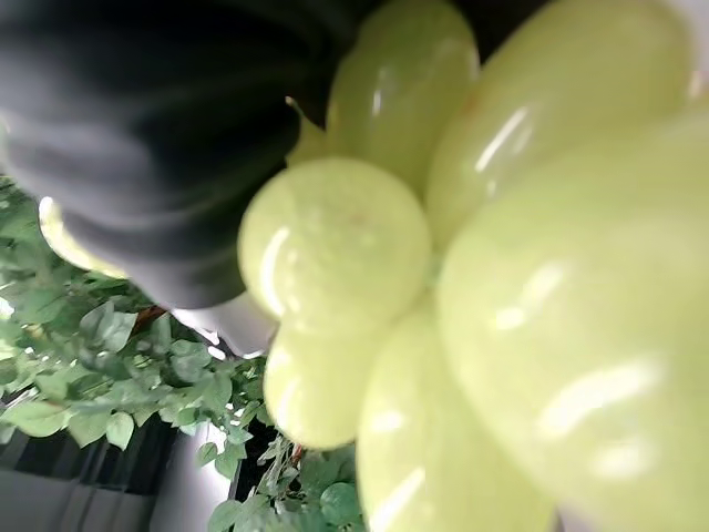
> Find the distance between point (310,355) and the camera. Answer in mm. A rough figure will do. Reply in plain English.
Looking through the camera, point (310,355) is about 69 mm away.
> At what distance from the camera does point (115,229) appear? Answer in mm. A rough figure will do. Reply in plain English.
The image puts point (115,229) at a depth of 67 mm.
> Report the depth value at point (286,368). Answer in mm. A rough figure will do. Reply in plain English.
Point (286,368) lies at roughly 71 mm from the camera.
> If you measured from the camera, would point (61,245) or point (291,95) be closer? Reply in plain English.
Between point (291,95) and point (61,245), the nearer to the camera turns out to be point (291,95).
> What's the camera's distance to point (377,231)? Answer in mm. A rough figure will do. Reply in plain English.
The camera sees point (377,231) at a depth of 56 mm.
> is the camera less than 33 mm away from point (355,119)
Reply YES or NO.
NO
